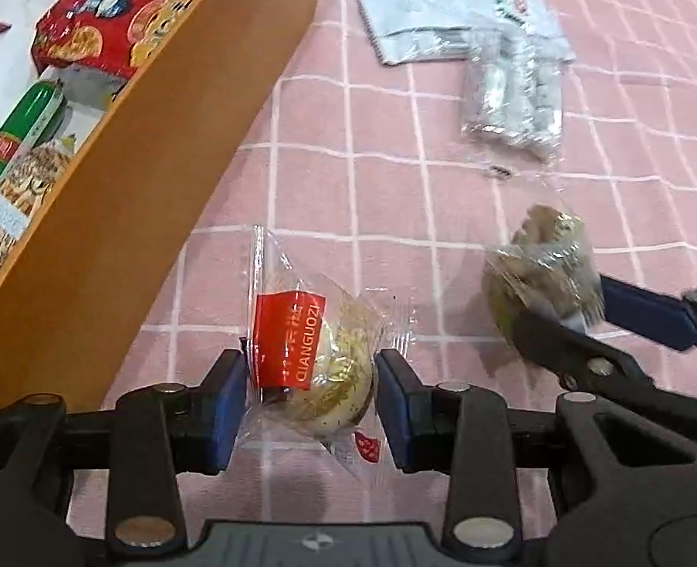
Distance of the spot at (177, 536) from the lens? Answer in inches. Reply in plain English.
In camera coordinates, the spot at (177, 536) has a depth of 2.5 inches.
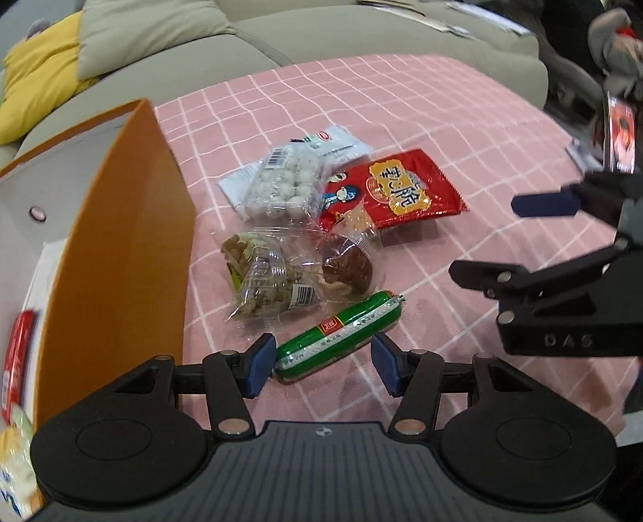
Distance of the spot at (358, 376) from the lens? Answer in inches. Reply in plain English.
In camera coordinates, the spot at (358, 376) has a depth of 6.8 inches.
